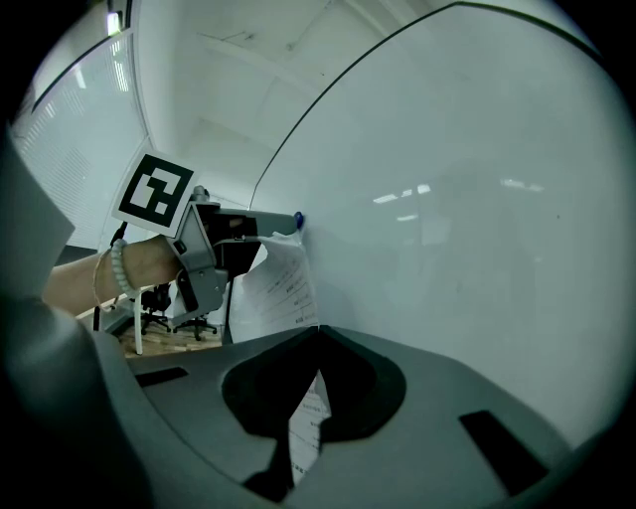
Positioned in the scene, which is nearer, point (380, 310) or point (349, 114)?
point (380, 310)

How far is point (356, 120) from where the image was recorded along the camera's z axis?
0.172 m

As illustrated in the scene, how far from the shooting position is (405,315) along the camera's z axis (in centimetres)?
8.0

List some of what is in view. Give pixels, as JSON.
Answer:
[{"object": "sheet", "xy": [279, 286]}]

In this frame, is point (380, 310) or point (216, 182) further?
point (216, 182)

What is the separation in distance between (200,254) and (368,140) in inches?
8.22

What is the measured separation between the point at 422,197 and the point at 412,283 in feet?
0.194

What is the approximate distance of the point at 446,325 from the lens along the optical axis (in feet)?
0.198

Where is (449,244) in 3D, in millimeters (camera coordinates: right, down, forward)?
(75, -5, 69)

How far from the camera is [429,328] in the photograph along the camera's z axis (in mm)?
67

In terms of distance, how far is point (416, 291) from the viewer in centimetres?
7.9

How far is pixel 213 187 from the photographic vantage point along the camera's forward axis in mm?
2464

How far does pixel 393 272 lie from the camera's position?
95 millimetres

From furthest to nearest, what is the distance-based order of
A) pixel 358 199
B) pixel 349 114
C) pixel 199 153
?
pixel 199 153 → pixel 349 114 → pixel 358 199

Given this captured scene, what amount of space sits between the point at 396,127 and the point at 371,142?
0.032 metres

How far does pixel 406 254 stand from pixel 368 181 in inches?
3.27

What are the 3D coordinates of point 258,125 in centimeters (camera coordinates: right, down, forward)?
(-115.7, -246.1, 226.4)

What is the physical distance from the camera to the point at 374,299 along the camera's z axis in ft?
0.331
